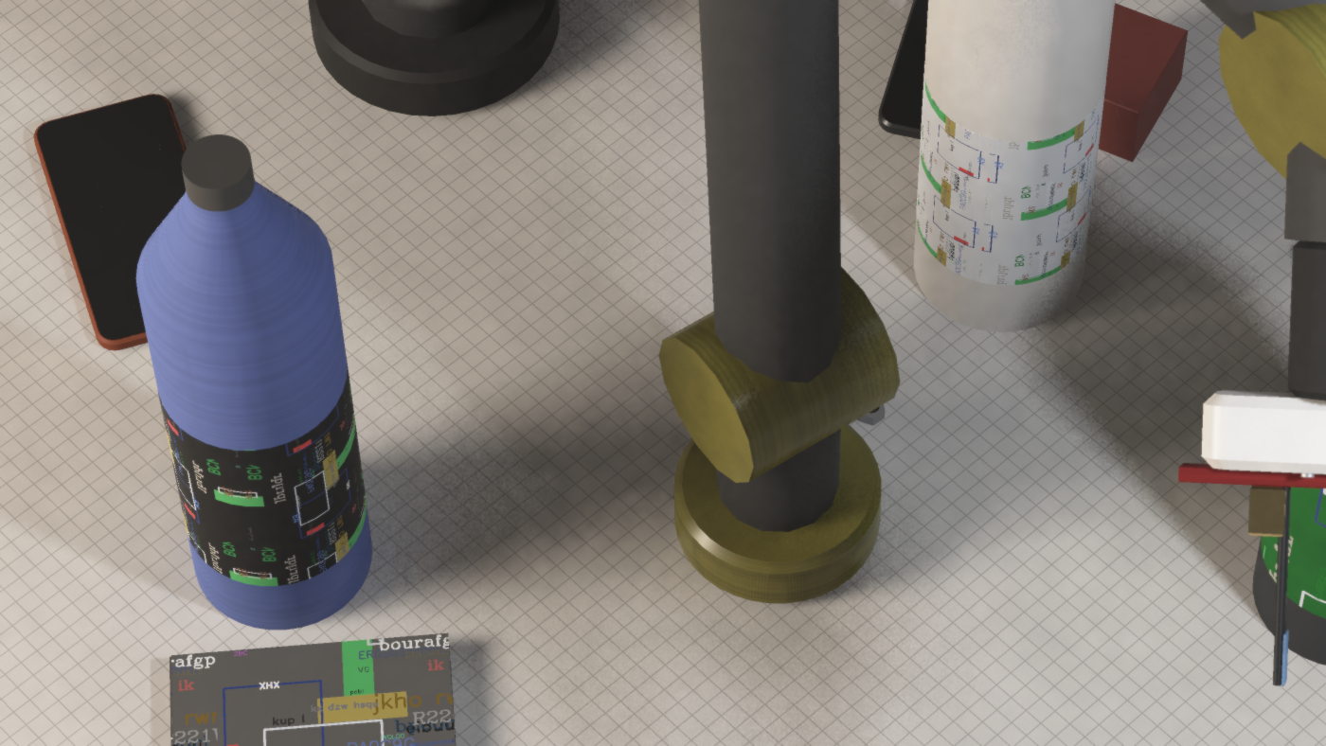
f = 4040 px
[INFO] the phone seen at <113, 201> distance from viewpoint: 2.11 m
[INFO] Euclidean distance the bottle seen at <256, 395> to the phone seen at <113, 201>: 0.34 m
[INFO] the surface at <1317, 310> z distance from camera: 1.51 m
[INFO] the bottle seen at <256, 395> observed depth: 1.81 m
[INFO] the surface at <3, 393>–the surface at <1317, 310> distance: 0.80 m
[INFO] camera-to-surface at <132, 289> distance: 2.08 m
[INFO] camera range to the surface at <3, 393>: 2.05 m
